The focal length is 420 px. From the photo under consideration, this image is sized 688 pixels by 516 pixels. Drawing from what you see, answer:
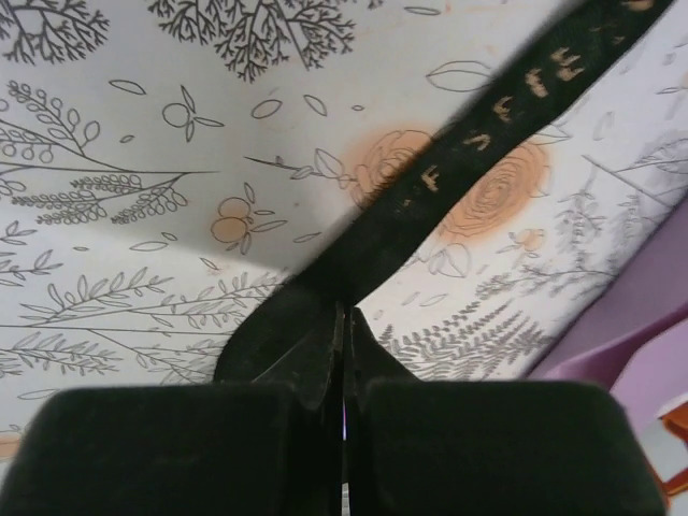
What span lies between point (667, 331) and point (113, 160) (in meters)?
0.274

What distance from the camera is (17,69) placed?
0.257ft

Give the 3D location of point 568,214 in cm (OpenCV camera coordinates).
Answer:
(9.5, -1.8, 17.4)

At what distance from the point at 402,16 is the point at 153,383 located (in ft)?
0.490

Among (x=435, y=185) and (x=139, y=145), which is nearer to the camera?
(x=139, y=145)

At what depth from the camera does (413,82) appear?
108 mm

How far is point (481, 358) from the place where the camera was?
0.251 meters

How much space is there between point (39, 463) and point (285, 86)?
0.087m

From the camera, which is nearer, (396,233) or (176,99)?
(176,99)

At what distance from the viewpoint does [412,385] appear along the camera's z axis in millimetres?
34

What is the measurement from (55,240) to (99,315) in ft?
0.103

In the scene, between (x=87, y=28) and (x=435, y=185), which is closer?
(x=87, y=28)

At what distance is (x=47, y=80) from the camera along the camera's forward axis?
8.1 centimetres

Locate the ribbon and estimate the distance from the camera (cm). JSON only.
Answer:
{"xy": [489, 134], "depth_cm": 12.6}

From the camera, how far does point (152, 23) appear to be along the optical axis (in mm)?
80

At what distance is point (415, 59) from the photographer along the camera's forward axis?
0.340 ft

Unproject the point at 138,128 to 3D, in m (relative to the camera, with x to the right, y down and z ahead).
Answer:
(-0.045, -0.029, 0.093)

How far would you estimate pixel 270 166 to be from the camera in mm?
111
